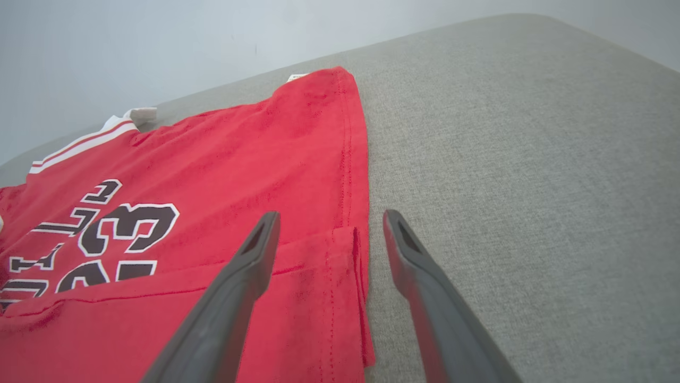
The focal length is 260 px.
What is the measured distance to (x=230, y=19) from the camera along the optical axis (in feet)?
1.58

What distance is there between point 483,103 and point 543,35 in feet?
0.58

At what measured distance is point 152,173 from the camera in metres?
0.23

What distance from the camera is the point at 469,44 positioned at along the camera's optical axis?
0.29 metres

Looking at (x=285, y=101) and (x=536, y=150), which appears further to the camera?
(x=285, y=101)

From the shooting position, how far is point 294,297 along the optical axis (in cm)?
13.5

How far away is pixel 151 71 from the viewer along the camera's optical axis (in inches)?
21.08

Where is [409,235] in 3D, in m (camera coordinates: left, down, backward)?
(-0.025, 0.009, -0.094)

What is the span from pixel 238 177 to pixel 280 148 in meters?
0.04

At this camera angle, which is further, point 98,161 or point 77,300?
point 98,161

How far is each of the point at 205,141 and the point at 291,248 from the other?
16.6 cm

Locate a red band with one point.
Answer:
(297, 319)

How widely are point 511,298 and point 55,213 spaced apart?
1.183 feet

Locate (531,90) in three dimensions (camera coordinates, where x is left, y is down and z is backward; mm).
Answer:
(-157, -98, -208)

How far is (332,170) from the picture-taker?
7.26 inches

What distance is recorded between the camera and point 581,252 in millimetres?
122

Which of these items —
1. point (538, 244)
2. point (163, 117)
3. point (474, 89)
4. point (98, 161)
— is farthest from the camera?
point (163, 117)

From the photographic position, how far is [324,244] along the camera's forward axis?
14.3 centimetres
